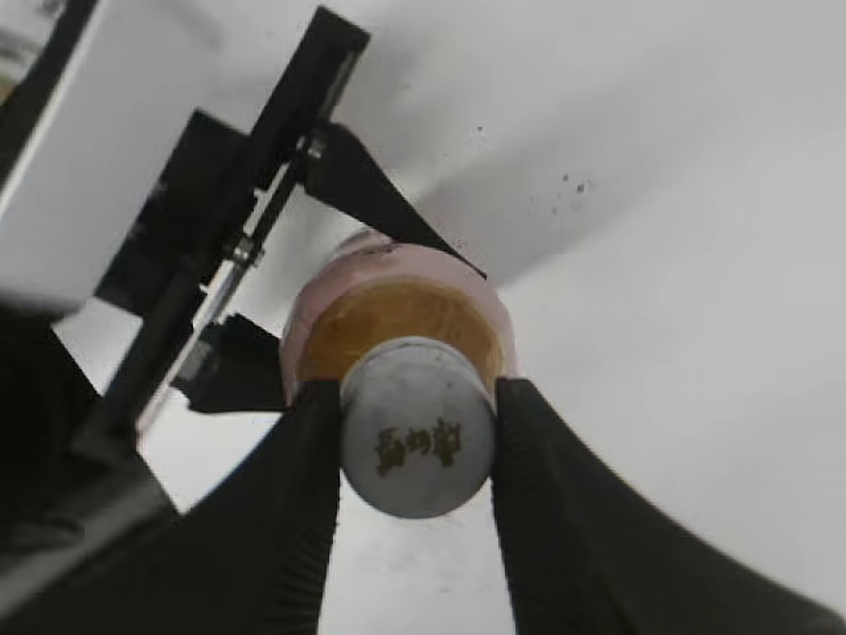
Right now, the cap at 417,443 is 0.01 meters from the gripper tips.
